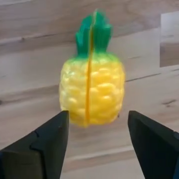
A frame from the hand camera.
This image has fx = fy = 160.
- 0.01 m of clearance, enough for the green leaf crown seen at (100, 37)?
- no
